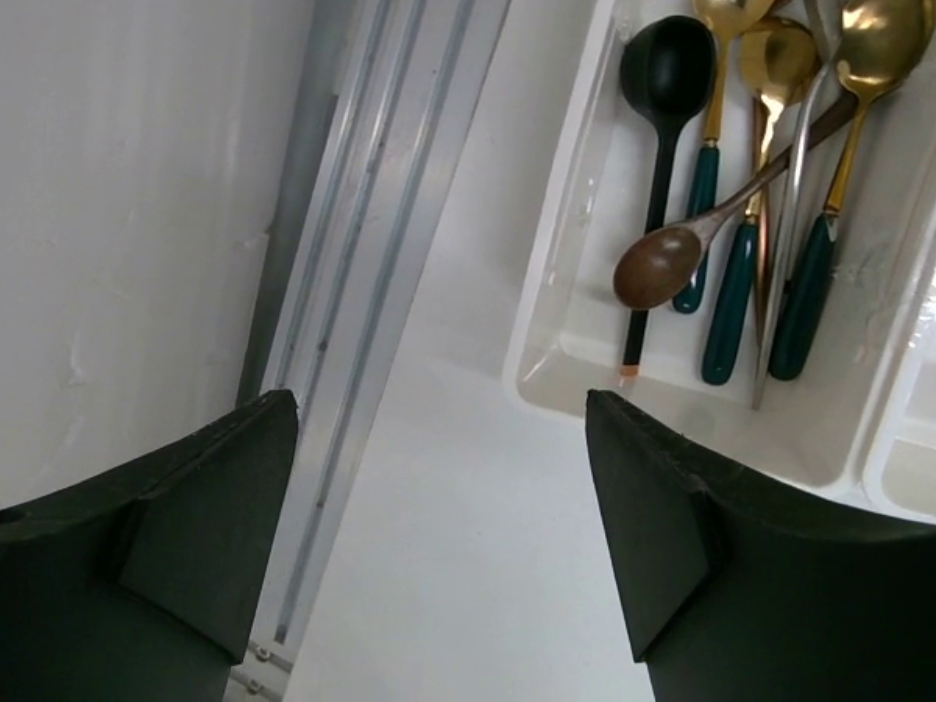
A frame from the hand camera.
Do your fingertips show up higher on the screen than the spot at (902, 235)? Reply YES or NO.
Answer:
NO
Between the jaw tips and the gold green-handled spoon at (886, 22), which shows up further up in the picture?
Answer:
the gold green-handled spoon at (886, 22)
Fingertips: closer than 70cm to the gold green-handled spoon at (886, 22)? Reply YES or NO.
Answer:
YES
